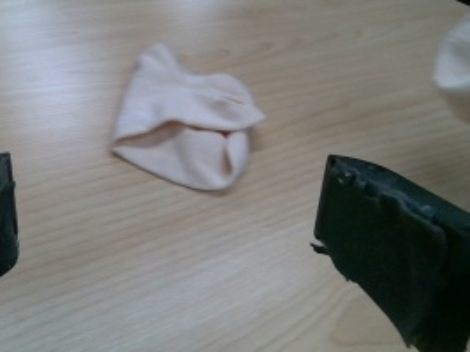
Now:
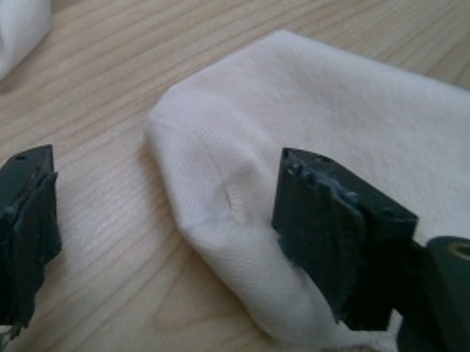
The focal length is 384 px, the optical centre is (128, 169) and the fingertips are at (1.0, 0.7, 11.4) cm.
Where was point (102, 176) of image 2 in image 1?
[288, 252]
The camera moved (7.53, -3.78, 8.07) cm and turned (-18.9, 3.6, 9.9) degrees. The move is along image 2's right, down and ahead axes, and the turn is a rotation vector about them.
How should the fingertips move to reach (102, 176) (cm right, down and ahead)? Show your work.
In image 1: (288, 252)
Lens distortion: small
Without the rotation = (288, 252) rotated by (18.9, -3.6, -9.9) degrees = (260, 98)
Shift in x = 260 - 102 = 158 px
Pixels from centre = 260 - 128 = 132 px
Depth = (focal length * move right - pixels from centre * move ahead) / shift = (384 * 7.53 - 132 * 8.07) / 158 = (2891.52 - 1065.24) / 158 = 1826.28 / 158 = 11.6 cm
Right of the camera = (x - centre x) * depth / focal length = (102 - 128) * 11.6 / 384 = -0.8 cm
Down from the camera = (y - centre y) * depth / focal length = (176 - 169) * 11.6 / 384 = 0.2 cm
Offset = (right, down, depth) - fingertips = (-0.8, 0.2, 11.6) - (1.0, 0.7, 11.4) = (-1.8, -0.5, 0.2) cm
Would closing now pinch that exact spot? yes
